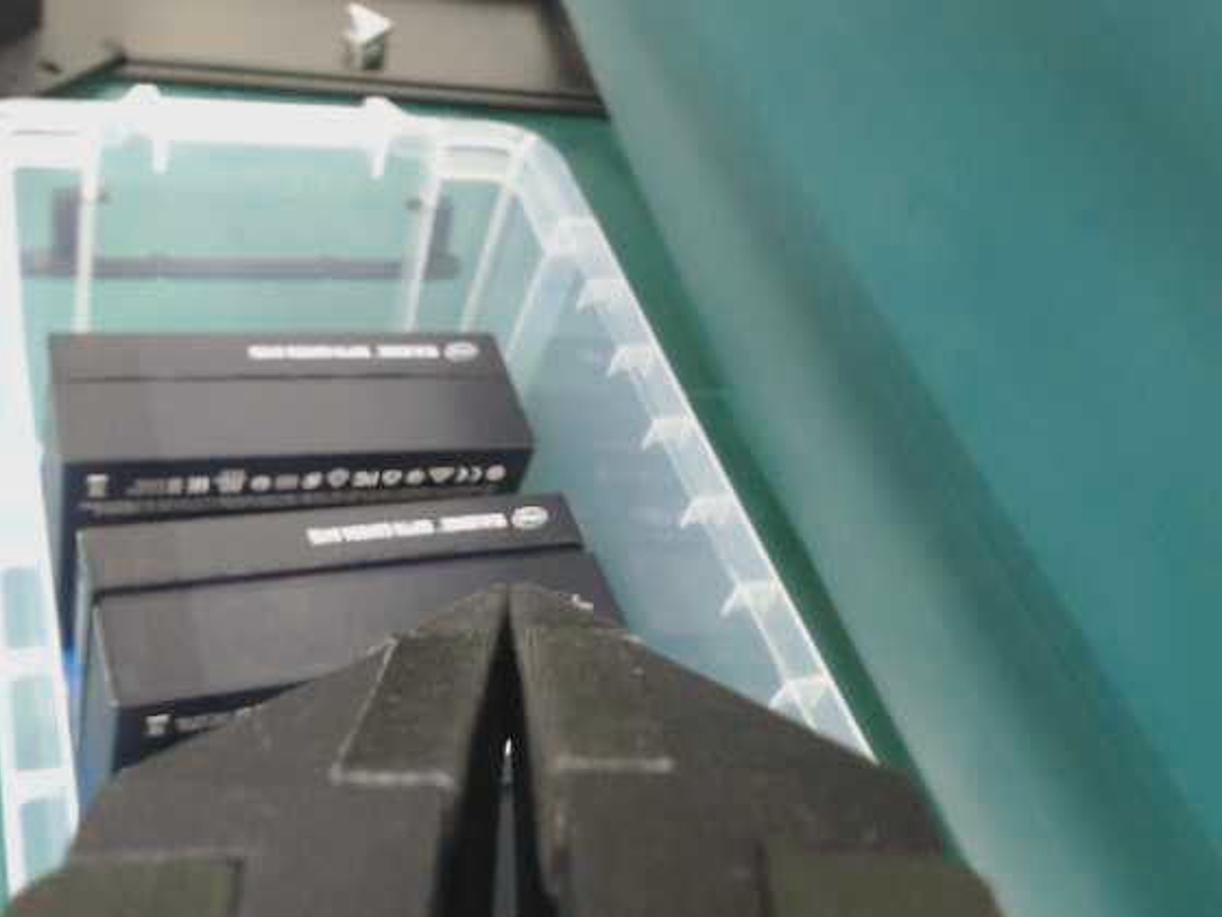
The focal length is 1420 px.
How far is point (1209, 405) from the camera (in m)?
0.458
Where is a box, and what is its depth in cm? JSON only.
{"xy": [182, 656], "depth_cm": 36.1}
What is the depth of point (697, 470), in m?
0.397
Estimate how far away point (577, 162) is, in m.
0.783
